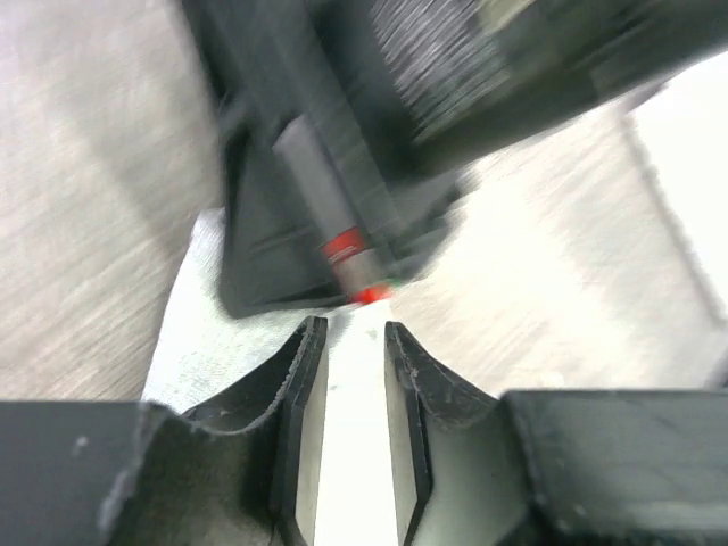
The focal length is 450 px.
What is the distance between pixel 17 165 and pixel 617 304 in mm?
313

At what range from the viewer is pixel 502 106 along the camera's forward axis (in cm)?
9.2

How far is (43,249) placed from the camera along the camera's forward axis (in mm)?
169

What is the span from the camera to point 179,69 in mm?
191

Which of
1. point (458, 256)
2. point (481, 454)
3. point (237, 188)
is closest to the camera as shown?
point (481, 454)

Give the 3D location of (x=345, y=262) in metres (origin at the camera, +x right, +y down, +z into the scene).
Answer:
(-0.005, -0.003, 0.111)

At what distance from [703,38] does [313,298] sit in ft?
0.360

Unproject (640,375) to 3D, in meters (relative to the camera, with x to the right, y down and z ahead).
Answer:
(0.174, 0.063, 0.278)

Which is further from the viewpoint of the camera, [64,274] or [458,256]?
[458,256]

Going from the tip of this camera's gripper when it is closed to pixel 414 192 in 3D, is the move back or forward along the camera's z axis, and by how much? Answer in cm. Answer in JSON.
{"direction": "back", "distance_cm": 3.5}

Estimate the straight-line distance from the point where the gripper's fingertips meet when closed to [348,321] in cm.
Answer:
6.2

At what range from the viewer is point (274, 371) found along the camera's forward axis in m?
0.098

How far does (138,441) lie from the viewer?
3.2 centimetres

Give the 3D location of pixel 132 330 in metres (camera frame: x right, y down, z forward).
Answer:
(-0.094, 0.022, 0.179)

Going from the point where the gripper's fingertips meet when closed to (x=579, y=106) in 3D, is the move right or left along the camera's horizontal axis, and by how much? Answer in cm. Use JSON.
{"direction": "right", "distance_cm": 4.8}

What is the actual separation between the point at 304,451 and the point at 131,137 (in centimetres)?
15.6

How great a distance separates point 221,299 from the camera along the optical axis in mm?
172

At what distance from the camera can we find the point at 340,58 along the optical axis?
0.099 m

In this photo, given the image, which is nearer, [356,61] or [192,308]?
[356,61]

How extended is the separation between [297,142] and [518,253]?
0.179 metres

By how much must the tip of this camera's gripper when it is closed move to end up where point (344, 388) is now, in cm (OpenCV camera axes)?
(-0.6, 3.4, 5.9)

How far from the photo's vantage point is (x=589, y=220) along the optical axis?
10.62 inches

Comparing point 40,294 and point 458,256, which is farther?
point 458,256

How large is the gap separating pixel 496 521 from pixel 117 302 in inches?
6.90

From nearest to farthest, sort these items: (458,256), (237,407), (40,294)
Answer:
(237,407) → (40,294) → (458,256)

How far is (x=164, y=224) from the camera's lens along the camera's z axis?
0.608ft

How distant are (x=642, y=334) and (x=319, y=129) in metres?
0.270
